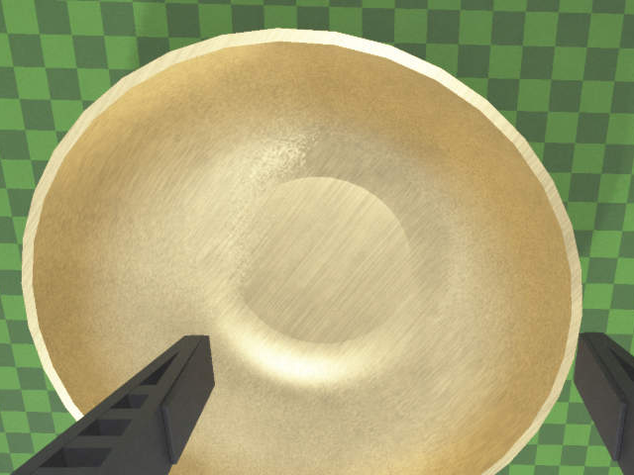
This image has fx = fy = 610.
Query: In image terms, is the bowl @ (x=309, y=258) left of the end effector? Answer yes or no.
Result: yes
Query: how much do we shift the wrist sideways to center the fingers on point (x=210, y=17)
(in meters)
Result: Best guess: 0.058 meters left.
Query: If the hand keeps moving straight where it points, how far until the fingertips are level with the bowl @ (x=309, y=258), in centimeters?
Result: I'd say 7.0 centimeters.
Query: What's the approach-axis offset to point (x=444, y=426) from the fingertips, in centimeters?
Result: Estimated 4.8 centimeters.
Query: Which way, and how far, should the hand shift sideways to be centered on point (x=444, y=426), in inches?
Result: Around 0.7 inches right.
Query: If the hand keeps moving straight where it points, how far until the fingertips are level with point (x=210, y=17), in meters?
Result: Approximately 0.074 meters.
